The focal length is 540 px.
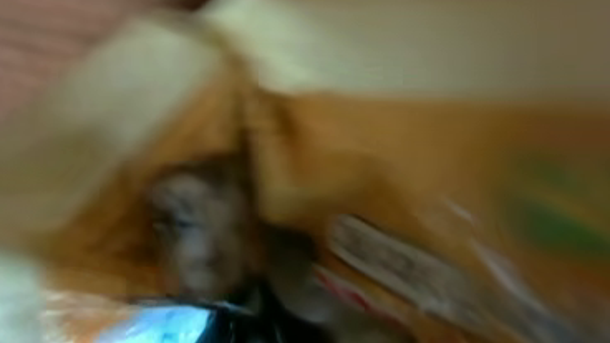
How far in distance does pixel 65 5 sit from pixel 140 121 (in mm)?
24

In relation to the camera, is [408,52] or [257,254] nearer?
[408,52]

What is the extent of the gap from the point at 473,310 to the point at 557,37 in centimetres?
4.5

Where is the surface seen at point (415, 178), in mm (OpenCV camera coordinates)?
(17, 1, 84)

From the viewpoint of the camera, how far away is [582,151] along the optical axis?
0.246 ft

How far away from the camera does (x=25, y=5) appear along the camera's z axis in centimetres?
8.8

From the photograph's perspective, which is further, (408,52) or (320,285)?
(320,285)

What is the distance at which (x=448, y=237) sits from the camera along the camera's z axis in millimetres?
87

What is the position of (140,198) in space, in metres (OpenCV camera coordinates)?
(-0.027, 0.004, 0.086)

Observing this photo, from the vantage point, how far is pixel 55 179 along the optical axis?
82 mm

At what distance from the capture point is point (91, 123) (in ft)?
0.282

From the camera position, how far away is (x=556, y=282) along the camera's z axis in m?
0.086

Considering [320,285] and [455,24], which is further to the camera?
[320,285]

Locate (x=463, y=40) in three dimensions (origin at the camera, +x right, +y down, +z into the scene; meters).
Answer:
(0.021, -0.017, 0.072)

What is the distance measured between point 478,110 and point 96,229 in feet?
0.194

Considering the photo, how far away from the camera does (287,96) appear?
0.083 m

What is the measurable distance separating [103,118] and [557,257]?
7.3 centimetres

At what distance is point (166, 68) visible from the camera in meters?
0.083

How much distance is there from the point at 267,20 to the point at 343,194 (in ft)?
0.100

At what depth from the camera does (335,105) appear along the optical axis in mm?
81
